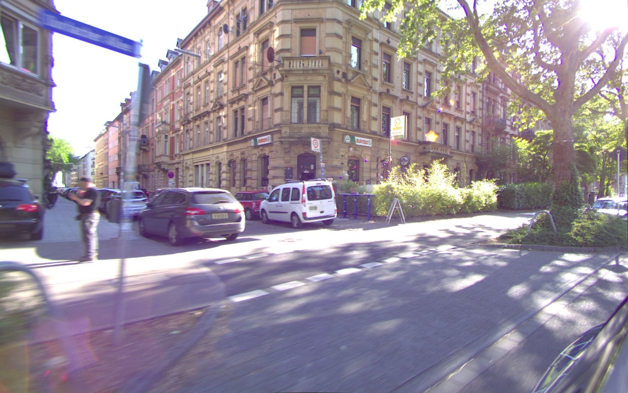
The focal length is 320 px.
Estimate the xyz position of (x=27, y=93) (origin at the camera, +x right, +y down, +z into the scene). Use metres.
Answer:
(-9.88, -3.32, 11.36)

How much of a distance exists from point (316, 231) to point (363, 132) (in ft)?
40.0

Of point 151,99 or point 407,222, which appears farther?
point 407,222

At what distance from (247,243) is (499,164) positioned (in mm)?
35362

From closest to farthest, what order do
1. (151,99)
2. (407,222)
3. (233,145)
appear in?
(151,99)
(407,222)
(233,145)

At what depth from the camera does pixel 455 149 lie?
29659 mm

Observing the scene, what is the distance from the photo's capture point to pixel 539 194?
85.9ft

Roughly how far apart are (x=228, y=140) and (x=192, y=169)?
910 centimetres

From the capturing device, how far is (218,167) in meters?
28.8

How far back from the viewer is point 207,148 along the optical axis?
29800 millimetres

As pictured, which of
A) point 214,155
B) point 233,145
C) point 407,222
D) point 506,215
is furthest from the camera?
point 214,155

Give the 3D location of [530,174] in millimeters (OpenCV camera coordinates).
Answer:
(20053, -1643, 29476)

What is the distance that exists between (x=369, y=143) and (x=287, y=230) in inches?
487

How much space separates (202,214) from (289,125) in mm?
12265

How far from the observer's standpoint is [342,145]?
20.5 m

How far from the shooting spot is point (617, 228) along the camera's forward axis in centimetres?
946

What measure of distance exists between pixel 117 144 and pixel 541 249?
7395 centimetres

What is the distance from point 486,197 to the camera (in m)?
20.7

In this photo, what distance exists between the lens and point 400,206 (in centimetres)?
1412

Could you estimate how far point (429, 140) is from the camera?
2531cm

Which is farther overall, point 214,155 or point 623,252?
point 214,155

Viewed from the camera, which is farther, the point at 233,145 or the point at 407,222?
the point at 233,145

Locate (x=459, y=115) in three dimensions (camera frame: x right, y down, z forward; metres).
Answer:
(13.79, -6.87, 29.91)
